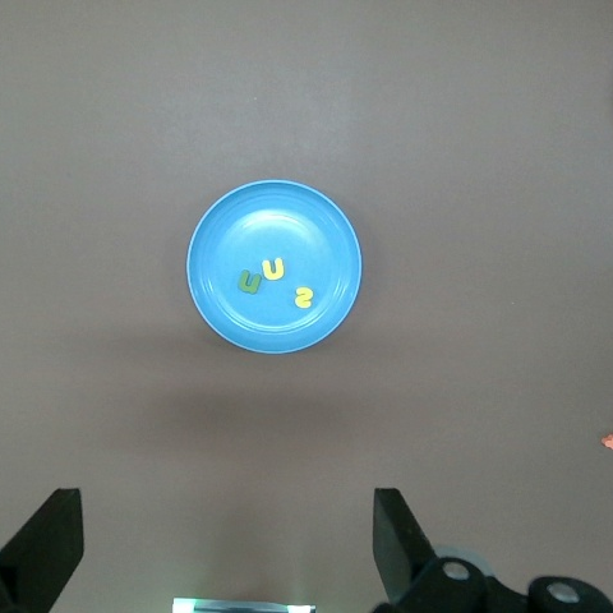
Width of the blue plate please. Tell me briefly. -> Approximately 200 millimetres.
